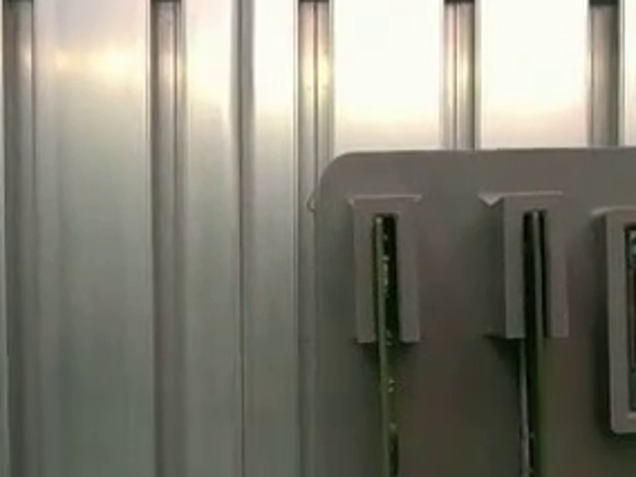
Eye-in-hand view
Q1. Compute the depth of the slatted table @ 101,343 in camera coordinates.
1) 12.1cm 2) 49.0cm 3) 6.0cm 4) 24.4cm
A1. 4)

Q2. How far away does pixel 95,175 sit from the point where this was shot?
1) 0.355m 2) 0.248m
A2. 2)

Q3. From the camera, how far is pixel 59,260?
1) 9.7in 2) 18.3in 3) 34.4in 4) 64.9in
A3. 1)

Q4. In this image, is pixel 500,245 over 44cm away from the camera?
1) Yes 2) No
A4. 2)

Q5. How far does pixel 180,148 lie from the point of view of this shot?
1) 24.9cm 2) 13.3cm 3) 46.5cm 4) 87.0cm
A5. 1)

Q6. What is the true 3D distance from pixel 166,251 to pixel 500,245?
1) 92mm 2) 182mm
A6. 1)

